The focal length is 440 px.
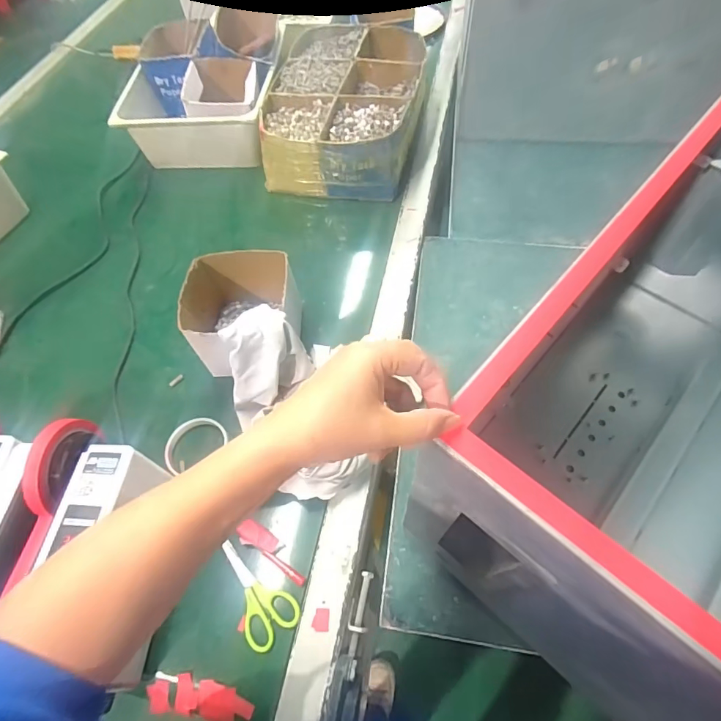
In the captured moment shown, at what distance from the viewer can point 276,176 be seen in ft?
2.75

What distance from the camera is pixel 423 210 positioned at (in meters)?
0.80

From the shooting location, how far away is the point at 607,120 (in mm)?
829

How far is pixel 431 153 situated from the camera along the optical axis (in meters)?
0.88

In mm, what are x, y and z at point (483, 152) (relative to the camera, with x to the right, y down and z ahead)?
(250, -420, 894)

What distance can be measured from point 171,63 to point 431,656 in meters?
1.42

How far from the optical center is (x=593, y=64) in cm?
77.6

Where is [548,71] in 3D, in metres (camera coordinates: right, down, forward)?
(0.337, -0.518, 0.793)

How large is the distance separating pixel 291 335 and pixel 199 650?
0.36 meters

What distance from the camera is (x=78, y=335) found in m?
0.72

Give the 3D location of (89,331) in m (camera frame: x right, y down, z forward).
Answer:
(-0.443, -0.047, 0.721)

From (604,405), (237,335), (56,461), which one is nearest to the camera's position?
(56,461)

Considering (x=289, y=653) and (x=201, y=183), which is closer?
(x=289, y=653)

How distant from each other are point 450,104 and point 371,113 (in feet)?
0.88

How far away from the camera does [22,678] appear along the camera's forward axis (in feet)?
0.68

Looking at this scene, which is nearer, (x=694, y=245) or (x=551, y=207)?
(x=694, y=245)

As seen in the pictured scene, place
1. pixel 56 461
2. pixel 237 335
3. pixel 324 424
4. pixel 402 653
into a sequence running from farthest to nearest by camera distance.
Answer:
pixel 402 653 > pixel 237 335 > pixel 56 461 > pixel 324 424

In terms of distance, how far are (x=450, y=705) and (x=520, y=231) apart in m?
1.06

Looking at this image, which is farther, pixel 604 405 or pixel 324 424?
pixel 604 405

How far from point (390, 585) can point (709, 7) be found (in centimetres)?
95.3

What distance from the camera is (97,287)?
0.77 meters

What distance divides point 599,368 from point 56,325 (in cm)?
85.4

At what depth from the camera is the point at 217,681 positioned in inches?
18.05
